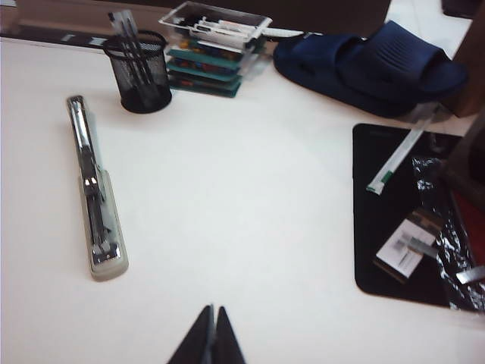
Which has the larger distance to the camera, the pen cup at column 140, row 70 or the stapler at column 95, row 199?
the pen cup
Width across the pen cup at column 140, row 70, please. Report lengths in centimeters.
7.7 centimeters
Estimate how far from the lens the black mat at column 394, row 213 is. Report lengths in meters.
0.428 meters
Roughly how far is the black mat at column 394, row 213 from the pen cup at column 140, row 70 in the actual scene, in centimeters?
40.3 centimeters
